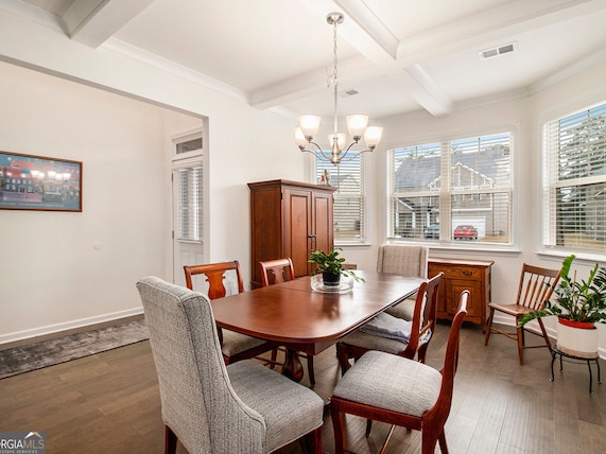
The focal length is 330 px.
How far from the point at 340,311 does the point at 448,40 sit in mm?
2305

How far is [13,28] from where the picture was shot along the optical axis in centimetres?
243

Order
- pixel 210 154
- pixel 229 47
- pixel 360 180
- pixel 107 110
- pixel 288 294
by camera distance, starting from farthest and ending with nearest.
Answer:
pixel 360 180 → pixel 107 110 → pixel 210 154 → pixel 229 47 → pixel 288 294

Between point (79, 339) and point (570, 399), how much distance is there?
460 cm

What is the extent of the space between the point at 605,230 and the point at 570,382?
1.53 metres

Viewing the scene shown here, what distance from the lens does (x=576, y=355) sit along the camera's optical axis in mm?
2482

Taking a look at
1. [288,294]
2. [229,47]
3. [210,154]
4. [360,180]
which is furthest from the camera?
[360,180]

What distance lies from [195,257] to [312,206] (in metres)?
1.78

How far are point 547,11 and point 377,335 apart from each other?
2.48 meters

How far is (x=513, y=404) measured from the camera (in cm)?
225

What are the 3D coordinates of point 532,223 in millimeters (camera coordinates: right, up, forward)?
(2762, 45, 3840)

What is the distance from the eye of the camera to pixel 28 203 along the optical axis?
376 centimetres

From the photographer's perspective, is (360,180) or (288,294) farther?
(360,180)

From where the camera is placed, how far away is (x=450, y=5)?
7.74 feet

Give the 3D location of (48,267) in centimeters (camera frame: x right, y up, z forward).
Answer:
(-290, -47, 390)

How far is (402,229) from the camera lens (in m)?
4.94

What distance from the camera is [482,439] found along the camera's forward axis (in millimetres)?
1898

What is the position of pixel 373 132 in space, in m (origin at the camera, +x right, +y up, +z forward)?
(0.56, 0.76, 2.61)

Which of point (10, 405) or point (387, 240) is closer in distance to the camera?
point (10, 405)

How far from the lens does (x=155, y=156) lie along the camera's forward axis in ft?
15.9

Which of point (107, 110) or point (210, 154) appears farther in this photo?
point (107, 110)

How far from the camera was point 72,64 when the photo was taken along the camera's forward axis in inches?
107

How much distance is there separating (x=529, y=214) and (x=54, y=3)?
4.98m
